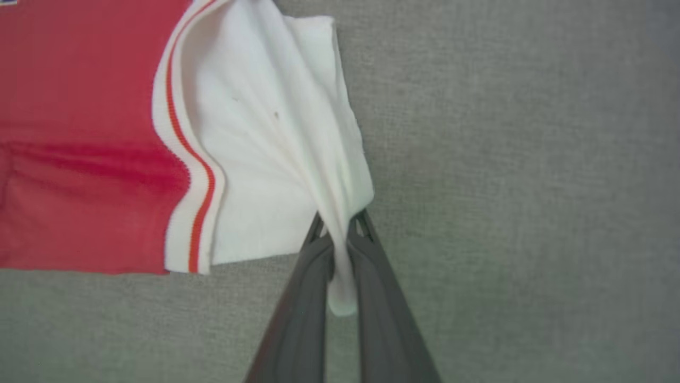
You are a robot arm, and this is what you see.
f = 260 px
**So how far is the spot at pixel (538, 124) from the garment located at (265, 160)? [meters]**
0.138 m

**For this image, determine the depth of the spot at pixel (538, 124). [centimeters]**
12.8 cm

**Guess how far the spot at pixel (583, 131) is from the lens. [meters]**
0.129 m

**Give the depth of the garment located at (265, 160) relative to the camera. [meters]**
0.122 m

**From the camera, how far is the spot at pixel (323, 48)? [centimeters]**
12.6 cm

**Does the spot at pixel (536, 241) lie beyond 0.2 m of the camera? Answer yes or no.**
no

